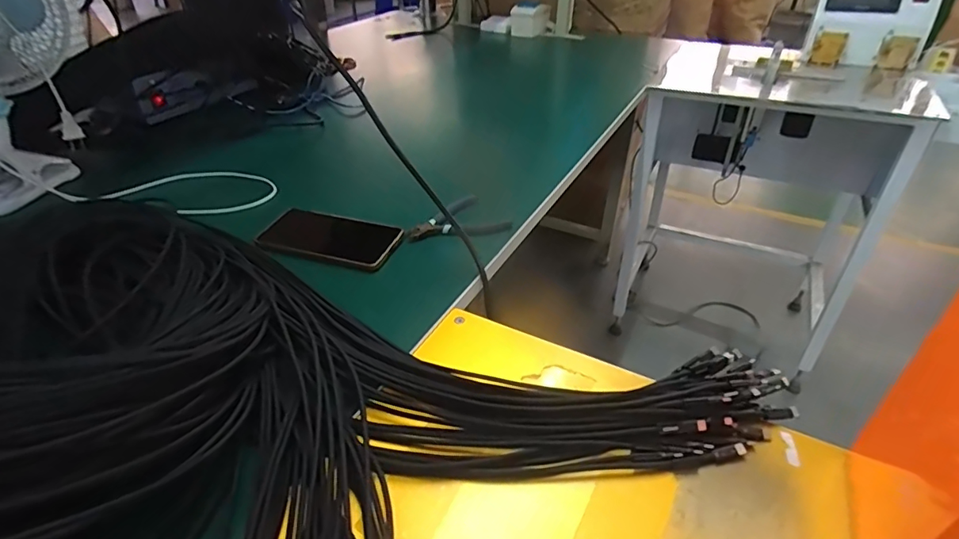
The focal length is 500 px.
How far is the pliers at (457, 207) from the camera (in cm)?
62.1
